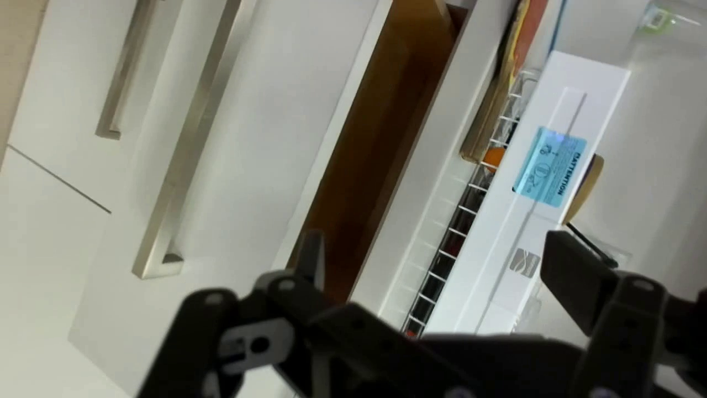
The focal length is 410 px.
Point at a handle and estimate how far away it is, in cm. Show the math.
Pixel: (158, 263)
Edge pixels: (153, 277), (236, 28)
Size in pixels = √((236 − 153)² + (277 − 28)²) = 262 px
Real size ≈ 17.6 cm
Distance = focal length × real size / size in pixels = 410 × 17.6 / 262 = 27.5 cm
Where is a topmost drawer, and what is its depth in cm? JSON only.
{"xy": [104, 36], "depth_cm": 66.8}
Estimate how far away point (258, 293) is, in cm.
11.8
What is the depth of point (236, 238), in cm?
28.3
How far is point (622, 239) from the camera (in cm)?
76.2
